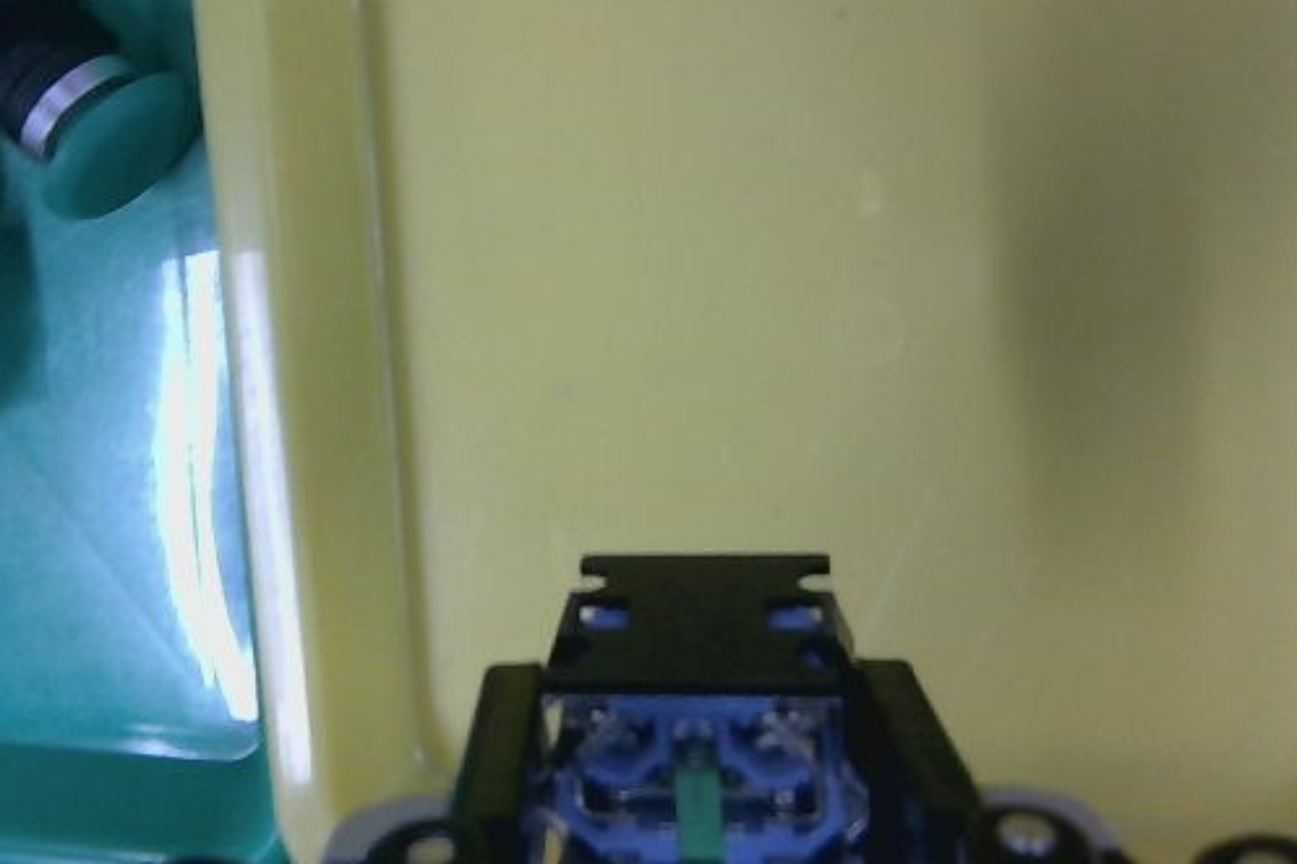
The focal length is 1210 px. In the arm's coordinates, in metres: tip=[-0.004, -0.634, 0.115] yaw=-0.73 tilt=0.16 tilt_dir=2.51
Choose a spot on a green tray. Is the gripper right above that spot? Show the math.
Green tray: pixel (11, 674)
Where the gripper would land: (694, 734)
Error right in the image ~ -0.186 m
Error up in the image ~ -0.054 m (as if seen from straight overhead; perspective puts the point's pixel above the landing spot)
Image right, in the arm's axes = (cos(yaw), sin(yaw)) = (cos(-0.73), sin(-0.73)) = (0.745, -0.667)
Image up, in the arm's axes = (-sin(yaw), cos(yaw)) = (0.667, 0.745)
Move = error right * image right + error up * image up = -0.186 * (0.745, -0.667) + (-0.054) * (0.667, 0.745) = (-0.175, 0.084) m
New position = tip + move = (-0.004, -0.634) + (-0.175, 0.084) = (-0.179, -0.550) m
Length of the move = sqrt((-0.175)**2 + 0.084**2) = 0.194 m
Lined up (within 0.02 m)? 0.194 >= 0.02, so no
